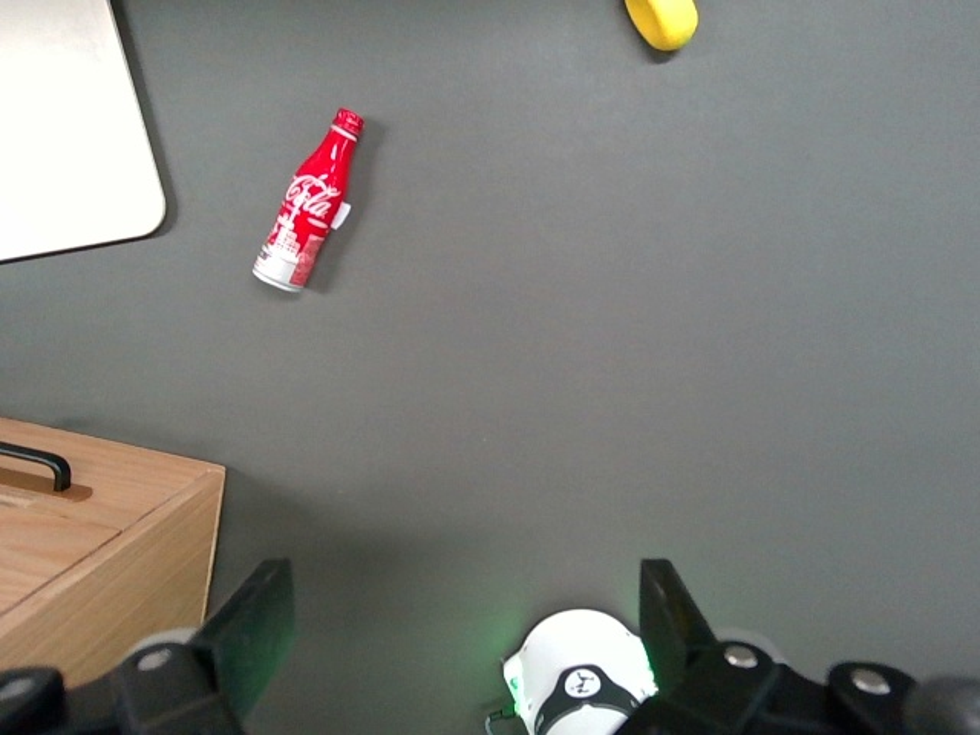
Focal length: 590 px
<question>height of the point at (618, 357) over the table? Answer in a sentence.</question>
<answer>The point at (618, 357) is 0.0 cm above the table.</answer>
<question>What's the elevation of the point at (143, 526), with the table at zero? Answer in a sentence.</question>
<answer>Measured up from the table, the point at (143, 526) is at 12.8 cm.</answer>
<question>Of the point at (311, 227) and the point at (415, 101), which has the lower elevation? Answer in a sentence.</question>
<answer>Of the point at (311, 227) and the point at (415, 101), the point at (415, 101) is lower.</answer>
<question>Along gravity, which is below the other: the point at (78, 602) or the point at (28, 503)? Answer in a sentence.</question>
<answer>Of the point at (78, 602) and the point at (28, 503), the point at (28, 503) is lower.</answer>
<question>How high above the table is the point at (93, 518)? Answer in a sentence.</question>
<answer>The point at (93, 518) is 14.0 cm above the table.</answer>
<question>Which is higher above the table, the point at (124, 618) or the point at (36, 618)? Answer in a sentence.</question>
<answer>Of the point at (124, 618) and the point at (36, 618), the point at (36, 618) is higher.</answer>
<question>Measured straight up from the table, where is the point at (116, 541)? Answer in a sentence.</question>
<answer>Relative to the table, the height of the point at (116, 541) is 15.8 cm.</answer>
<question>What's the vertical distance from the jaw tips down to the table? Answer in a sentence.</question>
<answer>The fingertips are 50.0 cm off the table.</answer>
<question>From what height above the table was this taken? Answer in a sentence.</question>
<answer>The camera is 64.1 cm above the table.</answer>
